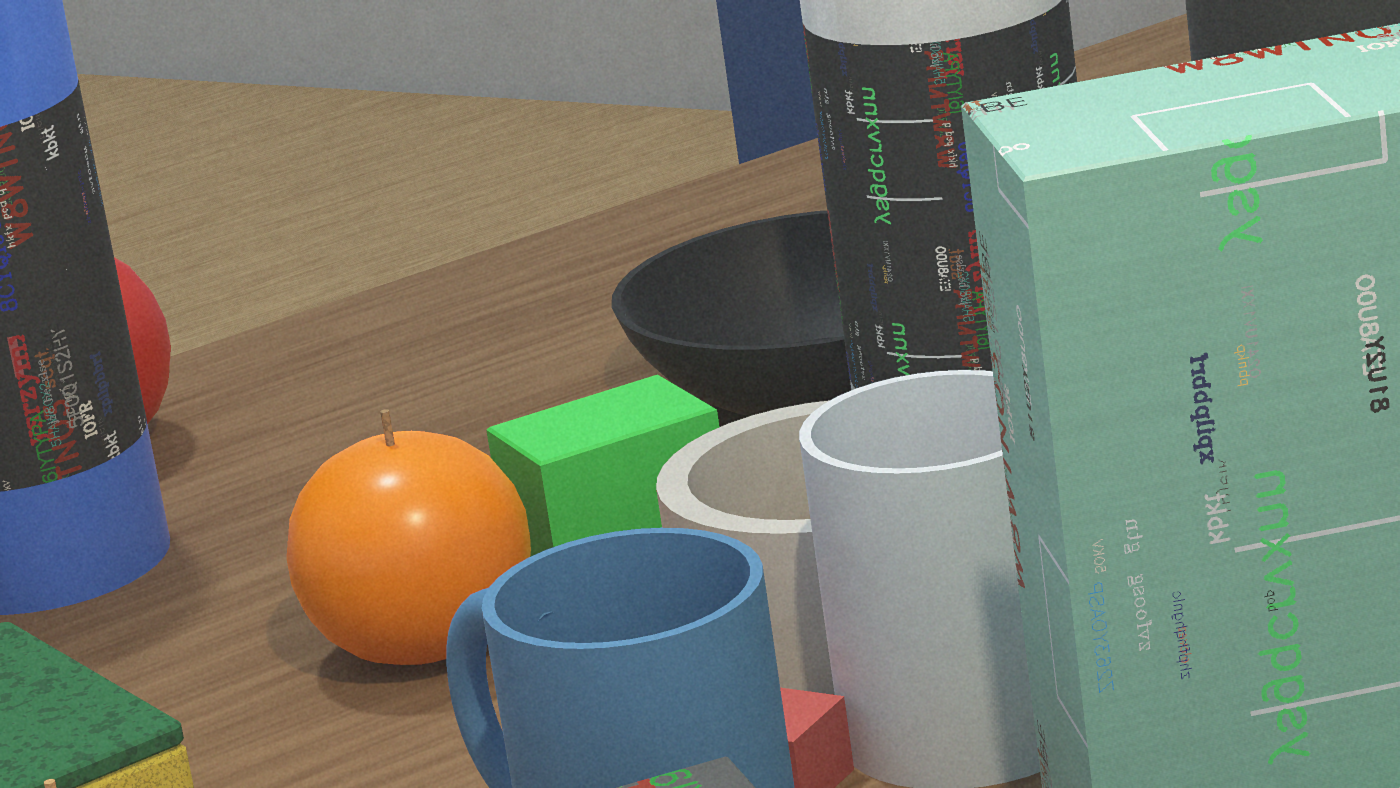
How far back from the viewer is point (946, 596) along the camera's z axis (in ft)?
3.35

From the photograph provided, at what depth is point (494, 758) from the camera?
3.327 feet

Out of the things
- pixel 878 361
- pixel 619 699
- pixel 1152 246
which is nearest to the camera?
pixel 1152 246

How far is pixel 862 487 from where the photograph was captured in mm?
1016

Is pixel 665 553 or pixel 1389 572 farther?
pixel 665 553

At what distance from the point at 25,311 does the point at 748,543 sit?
24.5 cm

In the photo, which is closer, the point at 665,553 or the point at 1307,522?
the point at 1307,522

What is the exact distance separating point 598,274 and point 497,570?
0.33 metres

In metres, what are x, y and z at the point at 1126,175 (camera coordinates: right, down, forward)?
(0.089, -0.045, 0.848)

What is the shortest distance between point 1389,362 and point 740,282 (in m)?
0.50

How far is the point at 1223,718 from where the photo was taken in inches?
35.23

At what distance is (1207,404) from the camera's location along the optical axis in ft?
2.85

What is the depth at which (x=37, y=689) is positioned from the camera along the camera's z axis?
1.08m

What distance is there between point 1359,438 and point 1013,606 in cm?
16.6

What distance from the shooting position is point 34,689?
1.08 meters

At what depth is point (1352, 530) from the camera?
884mm

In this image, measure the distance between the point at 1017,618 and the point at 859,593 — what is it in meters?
0.04

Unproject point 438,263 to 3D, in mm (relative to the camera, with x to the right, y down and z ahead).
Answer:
(-262, -131, 4091)

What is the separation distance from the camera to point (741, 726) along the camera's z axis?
94.3cm

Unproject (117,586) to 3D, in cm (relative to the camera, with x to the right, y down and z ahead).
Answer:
(-17.6, 5.8, 123.8)

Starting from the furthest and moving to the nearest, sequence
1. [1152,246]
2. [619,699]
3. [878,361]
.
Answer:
[878,361], [619,699], [1152,246]

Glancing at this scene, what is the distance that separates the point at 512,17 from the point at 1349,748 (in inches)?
145.32

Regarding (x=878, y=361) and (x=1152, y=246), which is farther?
(x=878, y=361)
